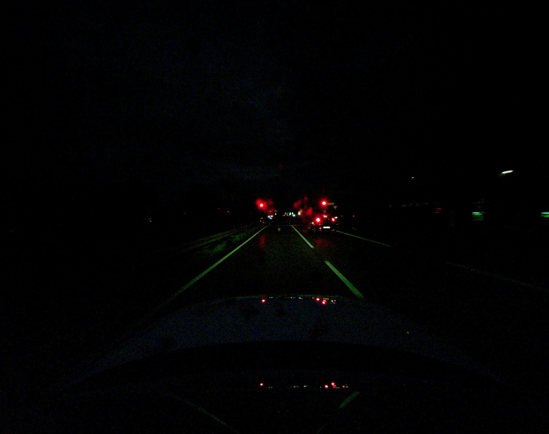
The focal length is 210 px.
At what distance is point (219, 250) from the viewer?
329 inches

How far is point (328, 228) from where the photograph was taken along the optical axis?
15328mm

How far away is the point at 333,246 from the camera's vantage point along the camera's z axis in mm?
9700

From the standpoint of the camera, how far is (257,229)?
21.2 metres

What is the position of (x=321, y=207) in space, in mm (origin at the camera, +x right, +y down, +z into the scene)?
(7282, -1415, 34850)

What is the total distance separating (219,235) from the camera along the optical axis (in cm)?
1040

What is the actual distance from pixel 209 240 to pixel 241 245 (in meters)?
2.12

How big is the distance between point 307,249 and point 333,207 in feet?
89.9

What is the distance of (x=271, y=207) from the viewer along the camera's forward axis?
60103mm

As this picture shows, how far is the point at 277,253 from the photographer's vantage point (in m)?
8.09

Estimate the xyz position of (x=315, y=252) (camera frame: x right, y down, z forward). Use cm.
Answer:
(148, 146, 820)

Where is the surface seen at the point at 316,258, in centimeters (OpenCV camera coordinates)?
(131, 145, 715)

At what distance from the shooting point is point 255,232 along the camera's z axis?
18.3 metres

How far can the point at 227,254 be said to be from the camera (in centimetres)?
806
